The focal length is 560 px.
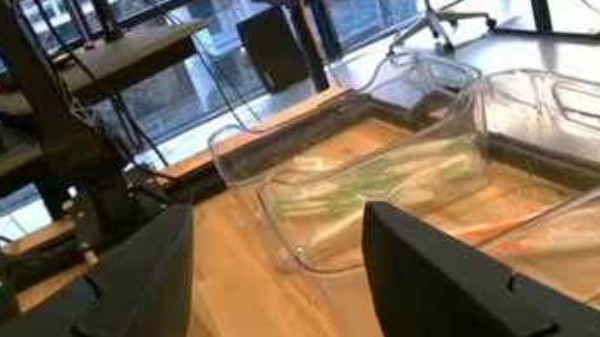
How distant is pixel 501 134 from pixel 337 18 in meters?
3.325

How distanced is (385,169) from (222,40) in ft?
10.787

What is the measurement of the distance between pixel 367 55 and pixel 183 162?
3.077m

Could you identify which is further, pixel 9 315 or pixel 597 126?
pixel 597 126

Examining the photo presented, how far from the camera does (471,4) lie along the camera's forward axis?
3968 millimetres

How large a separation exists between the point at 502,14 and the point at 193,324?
361.5cm

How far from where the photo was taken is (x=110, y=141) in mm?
657

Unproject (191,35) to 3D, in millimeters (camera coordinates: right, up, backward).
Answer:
(-241, 297, -1206)

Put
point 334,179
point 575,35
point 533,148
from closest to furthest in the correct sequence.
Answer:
point 533,148, point 334,179, point 575,35

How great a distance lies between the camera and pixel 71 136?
61.2 centimetres

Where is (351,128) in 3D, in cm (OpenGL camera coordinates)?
(6.9, 5.6, -77.4)

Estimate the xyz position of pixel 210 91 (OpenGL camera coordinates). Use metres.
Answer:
(-0.612, 0.524, -3.737)

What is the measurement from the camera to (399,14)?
3.863 meters

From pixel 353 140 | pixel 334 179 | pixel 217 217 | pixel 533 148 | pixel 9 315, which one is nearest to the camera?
pixel 9 315

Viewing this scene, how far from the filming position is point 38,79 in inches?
22.49

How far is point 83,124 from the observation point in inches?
24.05

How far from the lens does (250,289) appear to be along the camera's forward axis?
521 millimetres

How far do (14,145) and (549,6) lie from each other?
10.007ft

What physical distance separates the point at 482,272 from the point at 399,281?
16 mm

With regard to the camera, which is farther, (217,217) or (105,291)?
(217,217)

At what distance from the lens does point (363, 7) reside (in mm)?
3771

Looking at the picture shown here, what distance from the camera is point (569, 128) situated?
0.473 metres

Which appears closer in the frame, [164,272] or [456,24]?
[164,272]
